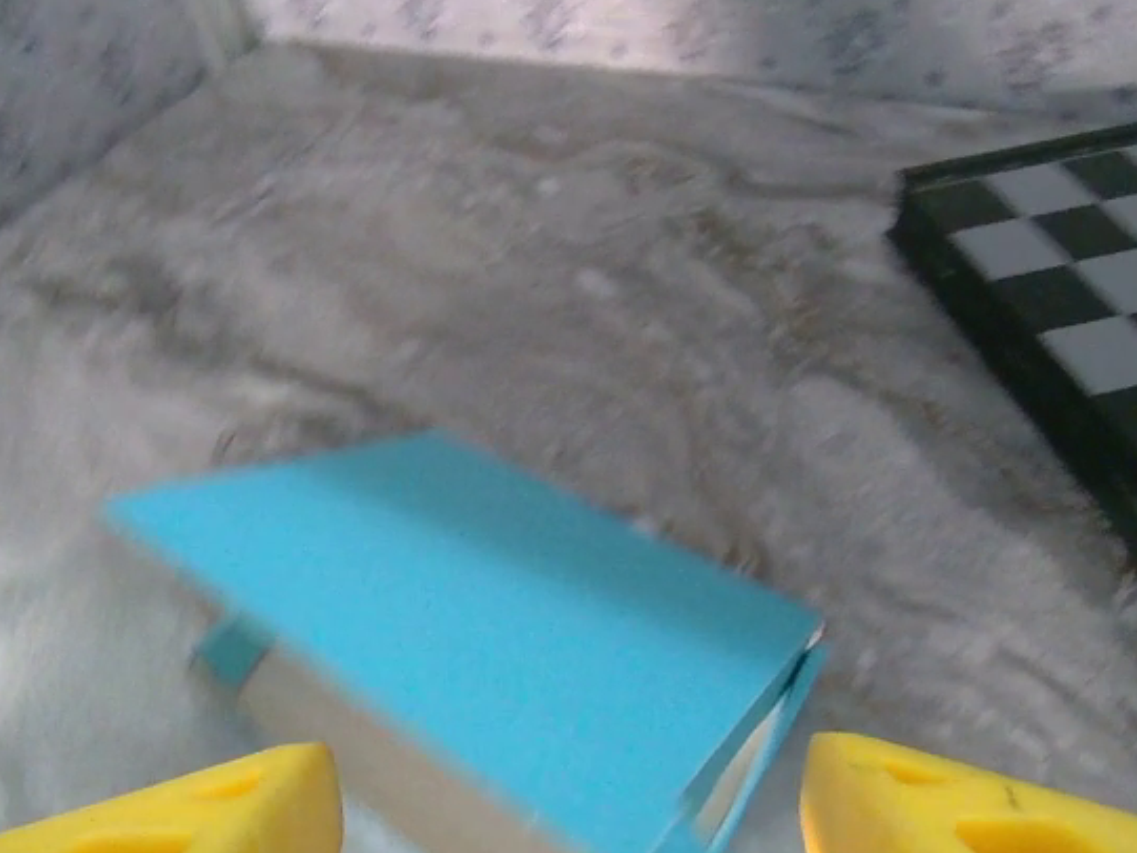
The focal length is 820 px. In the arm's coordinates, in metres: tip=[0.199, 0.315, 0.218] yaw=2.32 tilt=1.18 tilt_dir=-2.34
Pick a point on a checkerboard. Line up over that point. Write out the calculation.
Checkerboard: at (1108, 301)
Spot straight below the gripper: below the picture
Offset right in the picture ≈ 0.227 m
Offset up in the picture ≈ 0.263 m
Picture right, in the arm's axes = (cos(yaw), sin(yaw)) = (cos(2.32), sin(2.32)) = (-0.681, 0.732)
Picture up, in the arm's axes = (-sin(yaw), cos(yaw)) = (-0.732, -0.681)
Move = offset right × picture right + offset up × picture up = 0.227 × (-0.681, 0.732) + 0.263 × (-0.732, -0.681) = (-0.347, -0.013) m
New position = tip + move = (0.199, 0.315) + (-0.347, -0.013) = (-0.148, 0.302) m
Distance to move = √((-0.347)² + (-0.013)²) = 0.347 m
Already lined up (within 0.02 m)? 0.347 ≥ 0.02, so no
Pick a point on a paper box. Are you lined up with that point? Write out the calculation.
Paper box: at (497, 618)
Spot straight below the gripper: below the picture
Offset right in the picture ≈ -0.037 m
Offset up in the picture ≈ 0.096 m
Picture right, in the arm's axes = (cos(yaw), sin(yaw)) = (cos(2.32), sin(2.32)) = (-0.681, 0.732)
Picture up, in the arm's axes = (-sin(yaw), cos(yaw)) = (-0.732, -0.681)
Move = offset right × picture right + offset up × picture up = -0.037 × (-0.681, 0.732) + 0.096 × (-0.732, -0.681) = (-0.045, -0.092) m
New position = tip + move = (0.199, 0.315) + (-0.045, -0.092) = (0.154, 0.223) m
Distance to move = √((-0.045)² + (-0.092)²) = 0.102 m
Lined up (within 0.02 m)? 0.102 ≥ 0.02, so no
